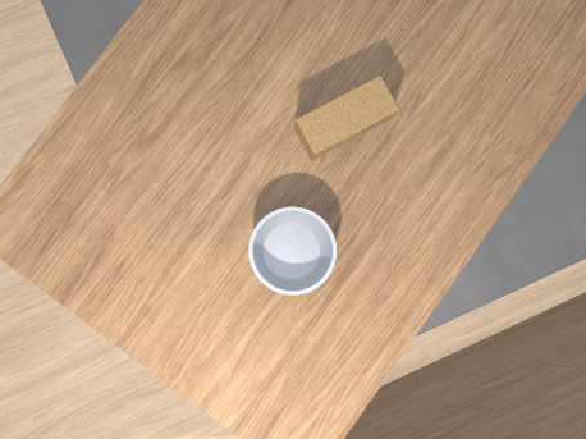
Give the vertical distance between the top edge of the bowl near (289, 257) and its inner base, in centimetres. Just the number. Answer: 3.1
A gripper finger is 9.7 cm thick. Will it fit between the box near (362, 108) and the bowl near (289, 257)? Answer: No.
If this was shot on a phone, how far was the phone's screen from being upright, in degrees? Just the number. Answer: 86
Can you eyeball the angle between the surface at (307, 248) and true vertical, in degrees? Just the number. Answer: 90
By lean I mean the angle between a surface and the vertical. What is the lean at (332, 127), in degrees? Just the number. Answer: 90
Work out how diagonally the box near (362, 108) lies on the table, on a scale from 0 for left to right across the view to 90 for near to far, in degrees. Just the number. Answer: 28
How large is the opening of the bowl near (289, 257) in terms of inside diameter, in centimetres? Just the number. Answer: 7.7
